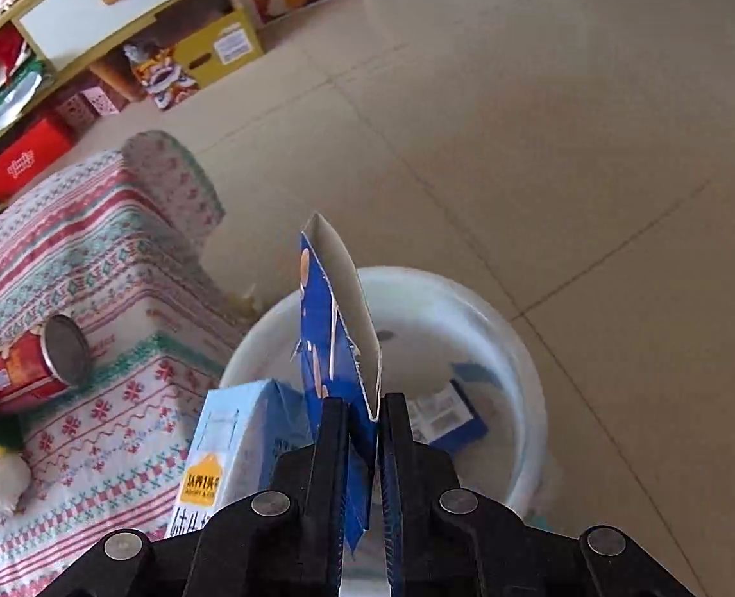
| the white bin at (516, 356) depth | 245 mm |
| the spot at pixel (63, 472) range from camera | 260 mm |
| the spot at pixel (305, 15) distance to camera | 1022 mm |
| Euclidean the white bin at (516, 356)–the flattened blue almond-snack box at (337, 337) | 169 mm |
